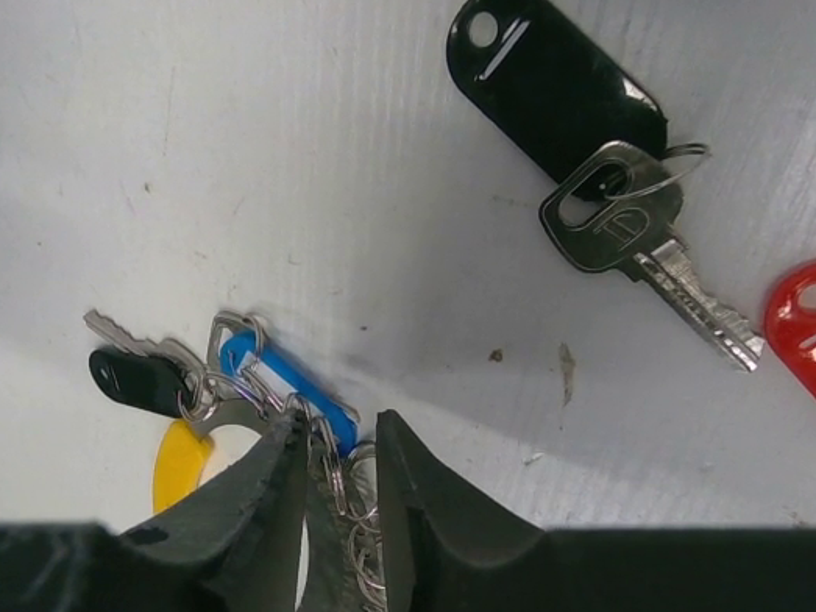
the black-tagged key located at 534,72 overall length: 4 cm
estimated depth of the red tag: 11 cm
